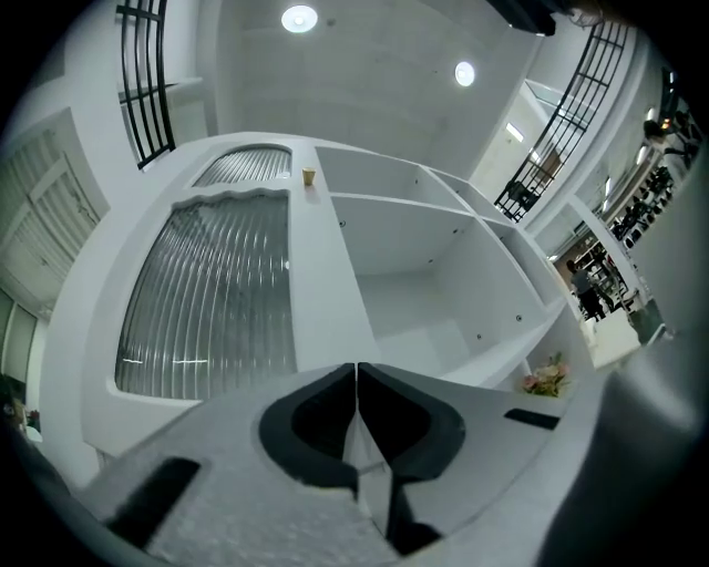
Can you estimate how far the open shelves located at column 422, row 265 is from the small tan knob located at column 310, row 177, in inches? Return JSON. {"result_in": 17.2}
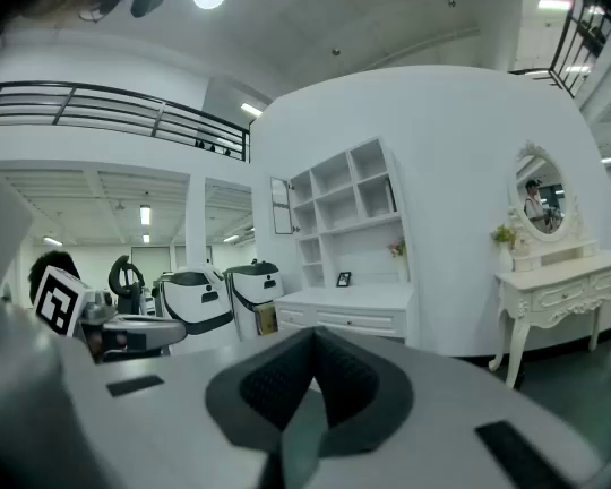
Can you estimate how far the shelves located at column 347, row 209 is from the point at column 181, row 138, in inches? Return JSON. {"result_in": 109.7}
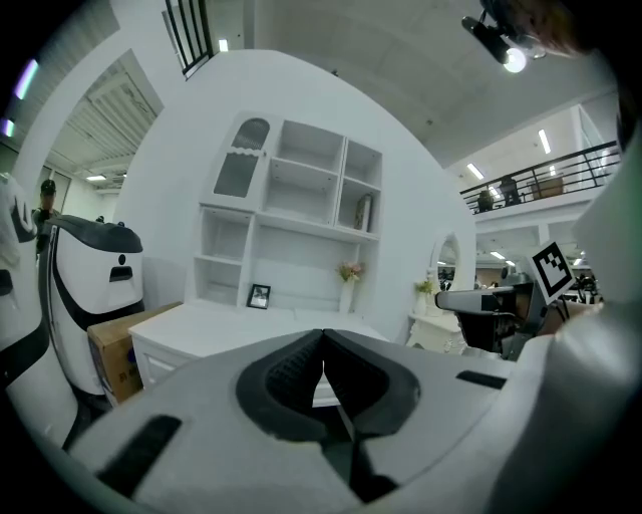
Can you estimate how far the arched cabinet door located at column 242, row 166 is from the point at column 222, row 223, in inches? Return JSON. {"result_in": 15.4}
